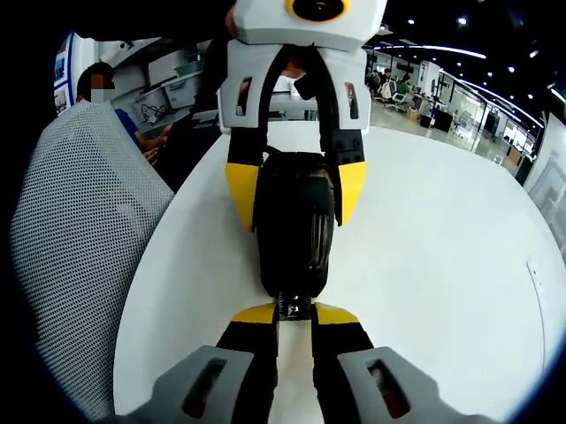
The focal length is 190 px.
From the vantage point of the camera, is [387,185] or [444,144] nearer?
[387,185]

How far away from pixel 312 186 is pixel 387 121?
3632 millimetres

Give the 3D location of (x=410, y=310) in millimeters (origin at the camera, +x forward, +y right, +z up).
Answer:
(118, 100, -78)

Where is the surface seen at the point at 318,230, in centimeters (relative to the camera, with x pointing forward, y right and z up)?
(10.3, 1.6, -0.8)

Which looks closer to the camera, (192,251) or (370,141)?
(192,251)

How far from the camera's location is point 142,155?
0.18 meters

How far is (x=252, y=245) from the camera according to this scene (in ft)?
0.55

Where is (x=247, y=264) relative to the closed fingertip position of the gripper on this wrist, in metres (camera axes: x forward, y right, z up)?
(0.029, -0.041, 0.021)

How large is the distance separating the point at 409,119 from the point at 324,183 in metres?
4.54

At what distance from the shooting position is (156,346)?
9.3cm

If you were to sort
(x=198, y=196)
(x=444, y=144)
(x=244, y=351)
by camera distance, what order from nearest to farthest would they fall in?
(x=244, y=351)
(x=198, y=196)
(x=444, y=144)

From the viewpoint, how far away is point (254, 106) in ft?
0.32

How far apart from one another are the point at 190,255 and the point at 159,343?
90 millimetres

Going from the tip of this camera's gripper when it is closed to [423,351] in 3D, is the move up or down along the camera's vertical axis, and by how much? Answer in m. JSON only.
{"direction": "down", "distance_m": 0.045}

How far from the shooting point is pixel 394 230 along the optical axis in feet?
0.59

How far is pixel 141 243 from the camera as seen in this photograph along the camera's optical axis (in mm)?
176

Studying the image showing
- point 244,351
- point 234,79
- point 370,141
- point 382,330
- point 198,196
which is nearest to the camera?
point 244,351

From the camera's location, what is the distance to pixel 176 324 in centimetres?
11.1

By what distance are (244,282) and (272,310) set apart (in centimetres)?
5.6

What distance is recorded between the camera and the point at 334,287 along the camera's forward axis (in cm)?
13.9

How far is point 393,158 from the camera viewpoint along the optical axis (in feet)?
0.96

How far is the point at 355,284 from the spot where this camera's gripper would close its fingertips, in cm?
5.1

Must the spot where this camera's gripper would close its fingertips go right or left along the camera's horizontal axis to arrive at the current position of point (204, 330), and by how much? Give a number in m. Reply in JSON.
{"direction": "left", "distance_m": 0.069}

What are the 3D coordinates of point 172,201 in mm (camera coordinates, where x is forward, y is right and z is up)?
(214, -157, 20)

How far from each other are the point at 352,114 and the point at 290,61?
0.204 ft

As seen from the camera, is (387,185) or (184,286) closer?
(184,286)
